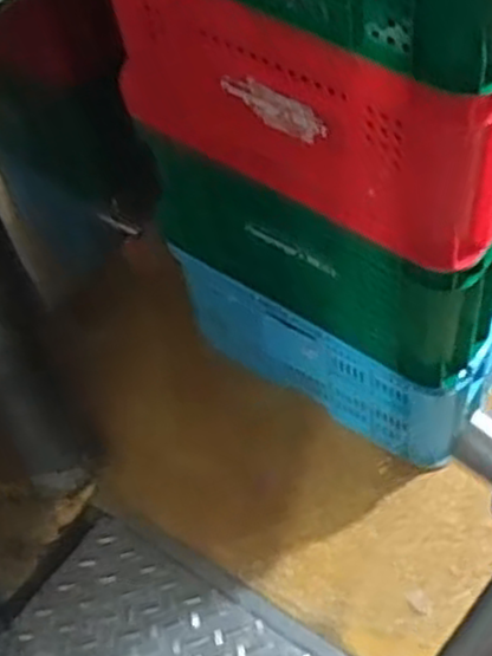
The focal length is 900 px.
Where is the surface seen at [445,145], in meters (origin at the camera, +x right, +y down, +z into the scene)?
(0.197, -0.181, 0.868)

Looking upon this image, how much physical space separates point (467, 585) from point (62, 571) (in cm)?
57.3

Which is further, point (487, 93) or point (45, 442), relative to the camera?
point (45, 442)

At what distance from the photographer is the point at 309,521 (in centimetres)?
135.8

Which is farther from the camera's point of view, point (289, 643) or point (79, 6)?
point (289, 643)

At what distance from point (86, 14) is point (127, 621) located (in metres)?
0.807

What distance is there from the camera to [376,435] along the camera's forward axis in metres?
1.390

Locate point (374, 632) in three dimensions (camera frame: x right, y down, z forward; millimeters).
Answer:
(178, 412, 1256)

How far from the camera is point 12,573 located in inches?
53.44

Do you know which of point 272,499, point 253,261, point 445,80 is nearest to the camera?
point 445,80

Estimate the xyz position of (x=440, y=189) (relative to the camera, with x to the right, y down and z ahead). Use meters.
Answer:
(0.200, -0.142, 0.905)

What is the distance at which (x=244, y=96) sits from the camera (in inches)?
39.74

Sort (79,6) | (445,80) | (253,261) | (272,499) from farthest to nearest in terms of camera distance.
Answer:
1. (272,499)
2. (253,261)
3. (79,6)
4. (445,80)

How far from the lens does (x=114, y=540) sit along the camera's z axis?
137.9 centimetres

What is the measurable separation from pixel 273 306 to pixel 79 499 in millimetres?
407

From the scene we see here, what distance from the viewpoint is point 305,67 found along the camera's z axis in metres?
0.896

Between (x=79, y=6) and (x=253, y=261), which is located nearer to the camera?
(x=79, y=6)

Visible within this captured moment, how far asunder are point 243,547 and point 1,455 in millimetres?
388

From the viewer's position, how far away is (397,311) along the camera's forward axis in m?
1.114

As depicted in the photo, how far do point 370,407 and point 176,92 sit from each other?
1.825ft

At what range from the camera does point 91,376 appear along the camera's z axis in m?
1.499

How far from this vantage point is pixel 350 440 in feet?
4.623

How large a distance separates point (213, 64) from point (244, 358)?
1.954ft
